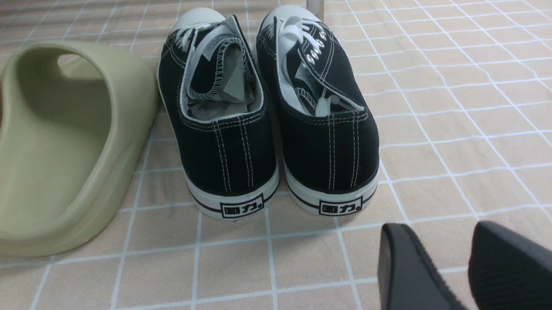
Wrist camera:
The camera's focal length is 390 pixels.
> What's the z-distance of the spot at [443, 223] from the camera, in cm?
I'd estimate 27.0cm.
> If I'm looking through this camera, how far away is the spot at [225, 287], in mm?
Somewhere near 240mm.
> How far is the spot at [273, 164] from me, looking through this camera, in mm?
I'd say 273mm.
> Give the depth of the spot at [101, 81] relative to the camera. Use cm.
I'd say 38.6cm.
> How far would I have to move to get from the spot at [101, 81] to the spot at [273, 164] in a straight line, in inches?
8.7in or so.
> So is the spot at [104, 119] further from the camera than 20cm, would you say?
yes
